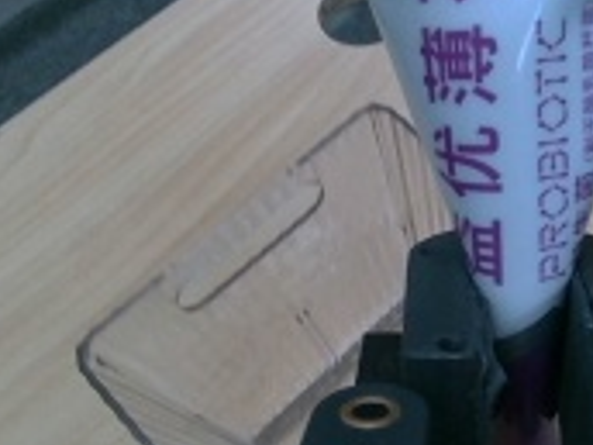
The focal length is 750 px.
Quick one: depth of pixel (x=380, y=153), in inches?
Roughly 9.4 inches.
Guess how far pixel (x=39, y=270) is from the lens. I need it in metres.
Roughly 0.368 metres.
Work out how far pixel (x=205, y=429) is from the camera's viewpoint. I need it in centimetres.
Roughly 25.4 centimetres.
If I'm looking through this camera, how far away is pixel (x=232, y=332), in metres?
Roughly 0.248 metres.
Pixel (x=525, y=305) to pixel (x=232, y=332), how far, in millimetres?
Roughly 171 millimetres.
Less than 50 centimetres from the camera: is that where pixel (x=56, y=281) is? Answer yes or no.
Yes.
